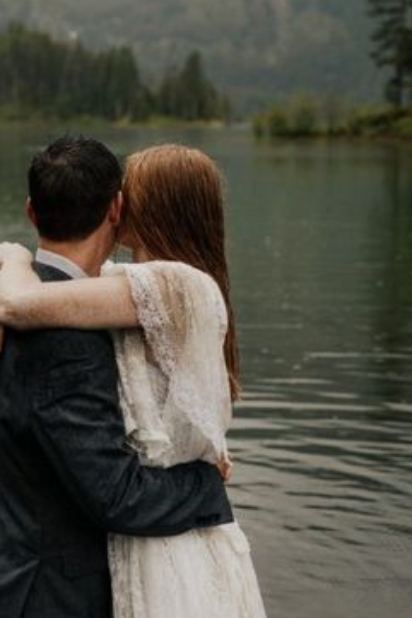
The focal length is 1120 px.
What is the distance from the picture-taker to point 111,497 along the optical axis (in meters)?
3.55

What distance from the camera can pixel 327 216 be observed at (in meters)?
30.3

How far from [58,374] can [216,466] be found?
70 centimetres

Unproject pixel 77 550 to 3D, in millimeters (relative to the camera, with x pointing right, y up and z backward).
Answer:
(-436, -821, -3777)

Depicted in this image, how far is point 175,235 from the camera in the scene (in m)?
3.83

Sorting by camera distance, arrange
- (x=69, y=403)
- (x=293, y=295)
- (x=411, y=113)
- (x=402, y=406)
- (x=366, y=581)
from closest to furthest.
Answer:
1. (x=69, y=403)
2. (x=366, y=581)
3. (x=402, y=406)
4. (x=293, y=295)
5. (x=411, y=113)

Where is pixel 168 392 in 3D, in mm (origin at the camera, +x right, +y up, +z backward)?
(-127, -282, -3750)

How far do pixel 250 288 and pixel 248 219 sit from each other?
1100cm

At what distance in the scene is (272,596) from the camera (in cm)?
678

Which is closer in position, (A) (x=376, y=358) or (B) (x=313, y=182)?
(A) (x=376, y=358)

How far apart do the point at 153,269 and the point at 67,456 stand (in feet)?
2.17

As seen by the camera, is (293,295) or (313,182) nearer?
(293,295)

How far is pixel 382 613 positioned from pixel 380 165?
148 ft

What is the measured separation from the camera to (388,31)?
3153 inches

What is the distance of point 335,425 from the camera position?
1077cm

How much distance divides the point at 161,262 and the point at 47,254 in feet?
1.35

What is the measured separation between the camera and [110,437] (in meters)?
3.58

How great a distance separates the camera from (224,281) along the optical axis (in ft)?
13.2

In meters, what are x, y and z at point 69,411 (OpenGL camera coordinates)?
(-0.44, -0.33, -3.54)

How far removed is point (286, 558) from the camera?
739cm

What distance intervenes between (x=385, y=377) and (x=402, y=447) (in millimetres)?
2727

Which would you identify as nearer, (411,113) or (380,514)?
(380,514)

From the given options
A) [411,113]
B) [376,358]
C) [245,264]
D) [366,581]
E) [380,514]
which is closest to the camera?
[366,581]
